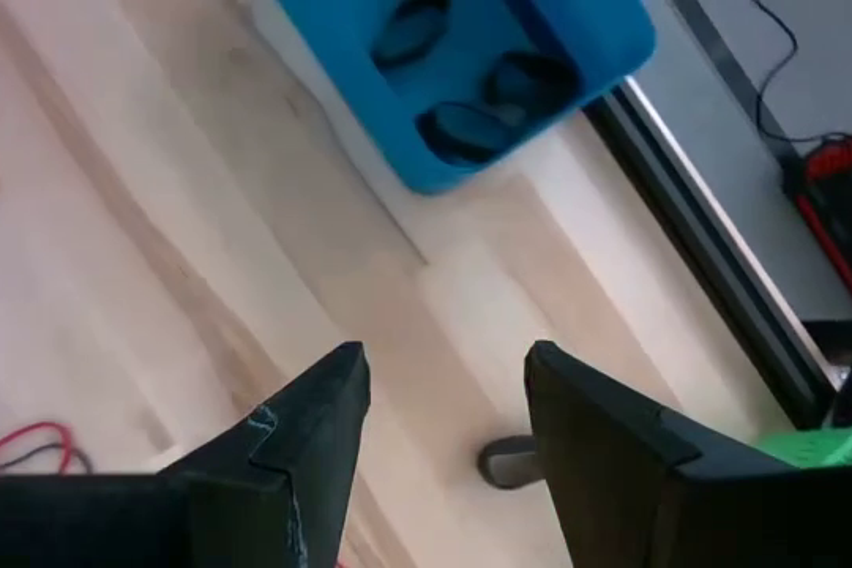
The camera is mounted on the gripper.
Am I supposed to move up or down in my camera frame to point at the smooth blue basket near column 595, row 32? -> up
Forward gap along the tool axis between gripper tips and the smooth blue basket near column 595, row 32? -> roughly 0.185 m
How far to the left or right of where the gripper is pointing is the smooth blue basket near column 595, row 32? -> right by 0.083 m
